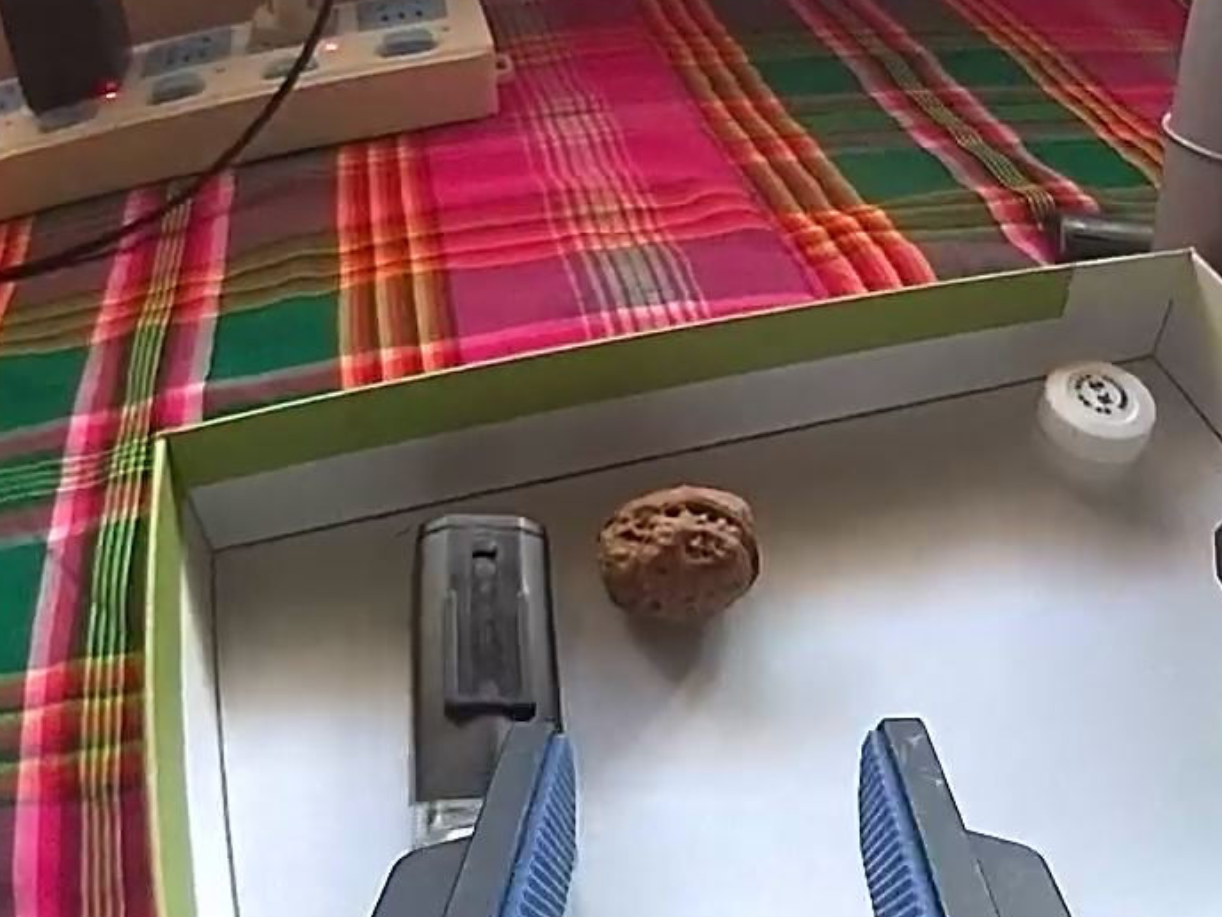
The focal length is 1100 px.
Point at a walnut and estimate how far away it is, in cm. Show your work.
Position in the image: (670, 553)
Edges: (600, 570), (755, 541)
Apparent span = √((755 - 600)² + (570 - 541)²) = 158 px
True span ≈ 2.9 cm
Depth = focal length · true span / apparent span = 1100 · 2.9 / 158 = 20.2 cm
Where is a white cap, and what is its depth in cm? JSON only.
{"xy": [1093, 409], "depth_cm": 23.2}
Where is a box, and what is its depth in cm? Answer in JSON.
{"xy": [945, 578], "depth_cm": 22.2}
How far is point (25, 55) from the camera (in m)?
0.303
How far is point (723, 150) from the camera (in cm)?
34.8
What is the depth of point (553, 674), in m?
0.181
